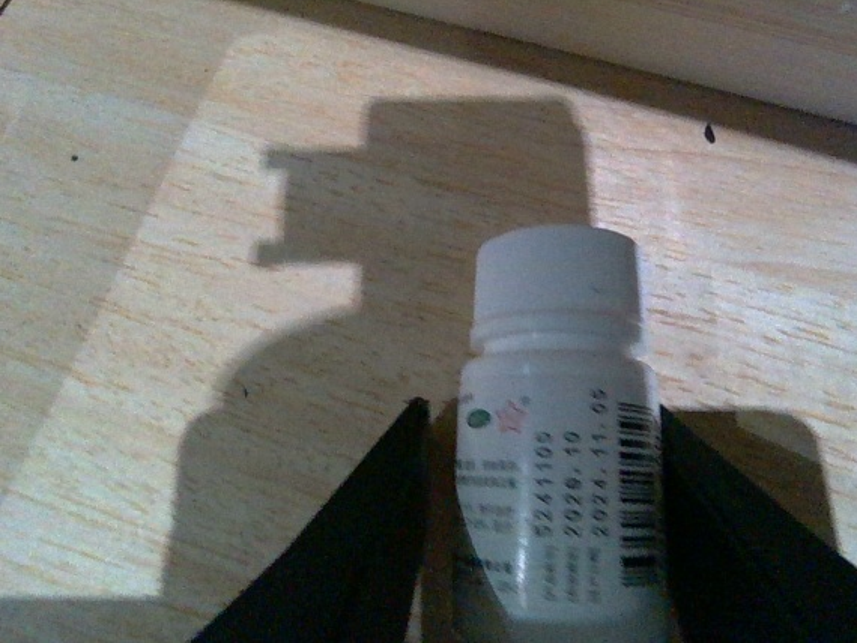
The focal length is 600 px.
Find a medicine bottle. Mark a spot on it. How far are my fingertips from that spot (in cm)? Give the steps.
Where the fingertips would meet: pixel (528, 424), depth: about 10.0 cm
Medicine bottle: pixel (557, 358), depth: about 8.3 cm
Ahead = object depth - fingertip depth = 8.3 - 10.0 = -1.7 cm
Right of the fingertips: about 0.3 cm
Down from the fingertips: about -1.3 cm
Straight-line distance = sqrt(ahead^2 + right^2 + down^2) = sqrt((-1.7)^2 + 0.3^2 + (-1.3)^2) = 2.2 cm
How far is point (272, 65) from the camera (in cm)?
12.7
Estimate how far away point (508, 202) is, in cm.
11.6
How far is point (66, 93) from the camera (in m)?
0.13
